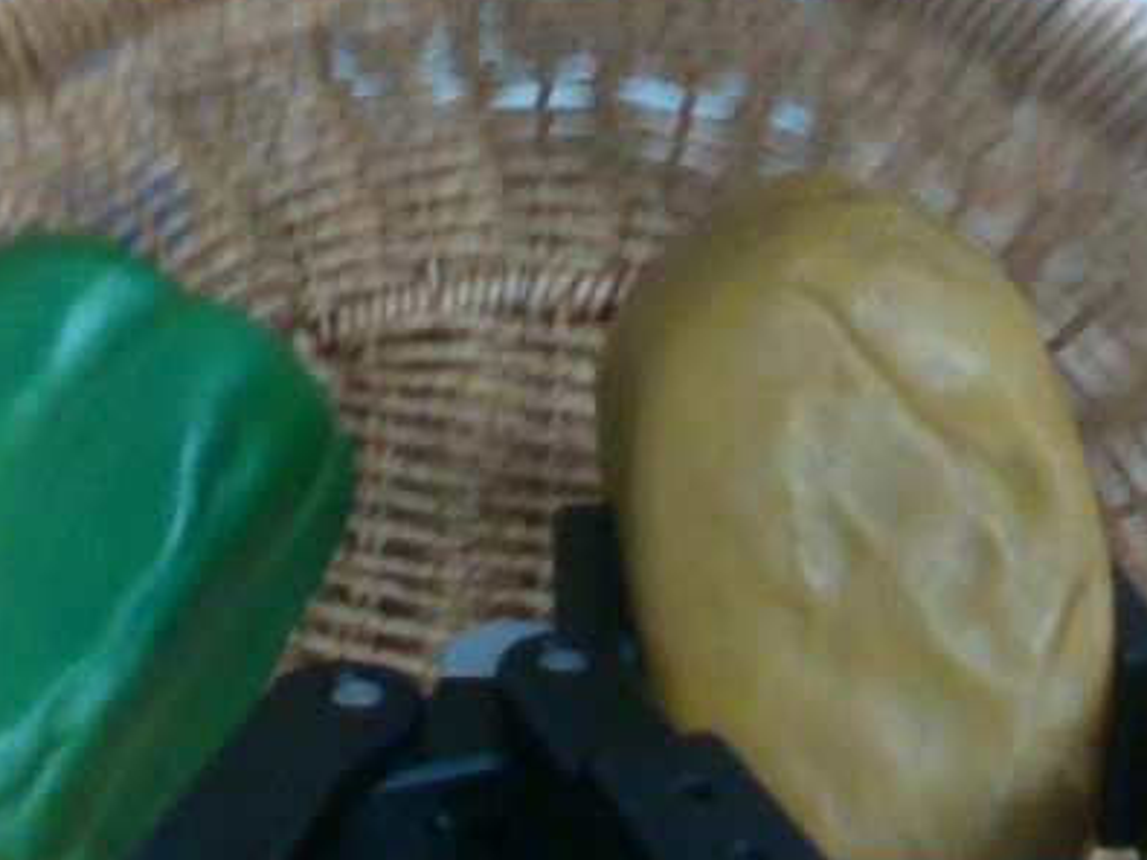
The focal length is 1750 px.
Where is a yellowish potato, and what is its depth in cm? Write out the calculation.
Location: (846, 472)
Endpoints: (632, 586), (1088, 483)
Size in pixels = √((1088 - 632)² + (586 - 483)²) = 467 px
Real size ≈ 4.0 cm
Distance = focal length · real size / size in pixels = 1750 · 4.0 / 467 = 15.0 cm
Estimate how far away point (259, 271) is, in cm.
25.1
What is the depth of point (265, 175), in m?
0.245
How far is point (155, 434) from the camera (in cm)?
20.3
